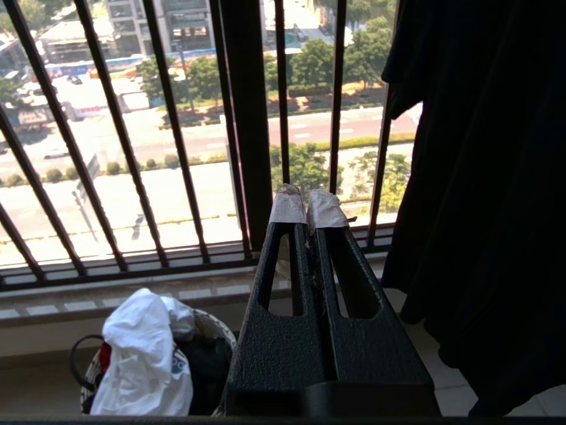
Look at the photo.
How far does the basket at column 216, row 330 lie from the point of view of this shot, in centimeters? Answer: 95.6
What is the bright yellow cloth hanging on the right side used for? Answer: The cloth on the right is black, not yellow; its use isn't clear.
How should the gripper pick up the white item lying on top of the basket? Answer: Pinch a fold of it near the top and lift slowly so it doesn't drag out the other things in the basket.
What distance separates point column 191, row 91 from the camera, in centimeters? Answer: 85.8
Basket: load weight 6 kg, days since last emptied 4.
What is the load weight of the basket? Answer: The basket's load weight is 6 kg.
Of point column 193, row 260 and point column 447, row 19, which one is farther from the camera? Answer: point column 193, row 260
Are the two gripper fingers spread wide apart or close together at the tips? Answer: The two gripper fingers are close together at the tips.
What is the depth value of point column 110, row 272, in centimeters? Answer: 113.8
